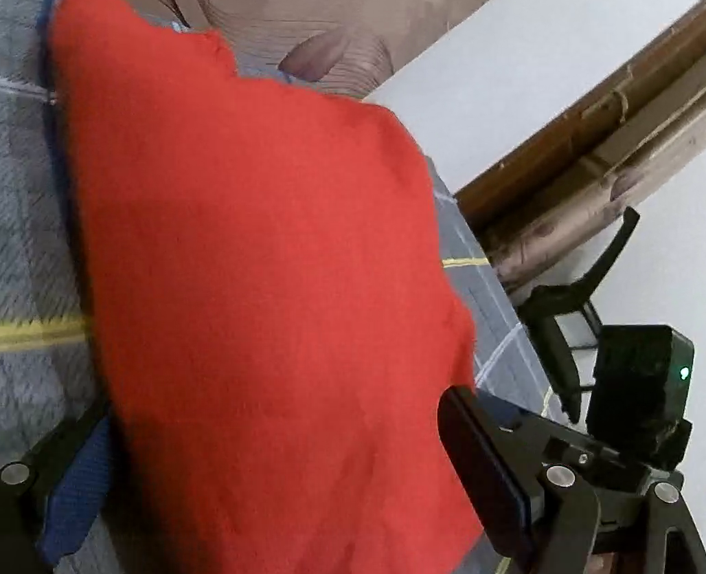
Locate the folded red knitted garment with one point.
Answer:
(257, 299)

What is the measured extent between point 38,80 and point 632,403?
375 mm

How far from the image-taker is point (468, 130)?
0.644m

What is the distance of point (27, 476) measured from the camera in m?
0.059

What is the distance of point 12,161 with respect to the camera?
0.350 ft

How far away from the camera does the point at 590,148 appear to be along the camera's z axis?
1057mm

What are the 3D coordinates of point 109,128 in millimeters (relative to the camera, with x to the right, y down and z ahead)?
(-72, -48, 105)

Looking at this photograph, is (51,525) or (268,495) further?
(268,495)

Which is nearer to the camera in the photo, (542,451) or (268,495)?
(268,495)

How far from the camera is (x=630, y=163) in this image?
0.970 meters

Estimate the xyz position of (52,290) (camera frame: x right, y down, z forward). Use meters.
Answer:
(-0.090, 0.002, 0.104)

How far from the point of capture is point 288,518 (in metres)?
0.098

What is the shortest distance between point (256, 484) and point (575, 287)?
1416 mm

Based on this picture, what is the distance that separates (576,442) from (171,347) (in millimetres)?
186

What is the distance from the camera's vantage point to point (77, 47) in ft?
0.378

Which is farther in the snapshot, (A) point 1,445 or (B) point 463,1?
(B) point 463,1

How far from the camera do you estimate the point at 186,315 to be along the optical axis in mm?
99

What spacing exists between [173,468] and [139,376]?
0.025 metres
